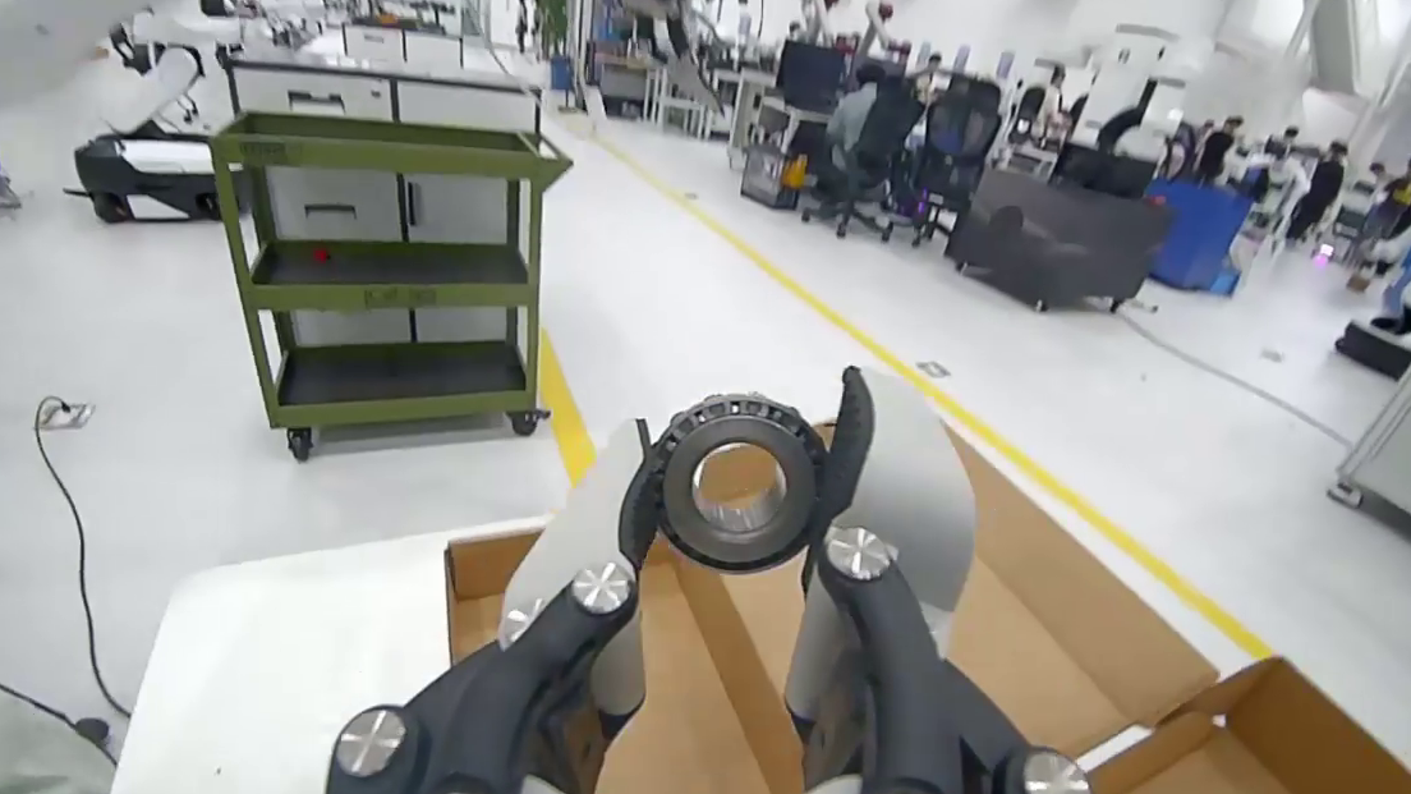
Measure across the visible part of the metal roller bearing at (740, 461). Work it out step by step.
Real size ~ 3.4 cm
Edge pixels: (740, 397), (740, 570)
Size in pixels = 570 - 397 = 173 px
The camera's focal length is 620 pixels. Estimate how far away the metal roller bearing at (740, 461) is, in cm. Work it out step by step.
Distance = focal length * real size / size in pixels = 620 * 3.4 / 173 = 12.2 cm
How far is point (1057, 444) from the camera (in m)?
2.245
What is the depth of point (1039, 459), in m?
2.137
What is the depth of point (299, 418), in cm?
150.1
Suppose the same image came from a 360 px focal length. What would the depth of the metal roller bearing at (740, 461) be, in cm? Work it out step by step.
Distance = focal length * real size / size in pixels = 360 * 3.4 / 173 = 7.1 cm
